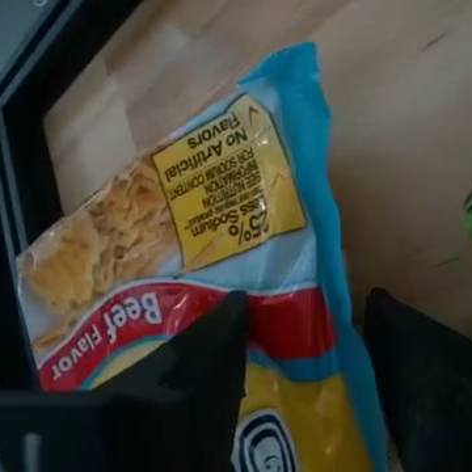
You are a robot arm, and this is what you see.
Question: What translation, sideways and vertical only, points the jaws at the blue-labelled packet at (x=193, y=223)?
1. 30 mm right; 23 mm down 2. 30 mm right; 23 mm up 3. 30 mm left; 23 mm up 4. 30 mm left; 23 mm down
Answer: 3

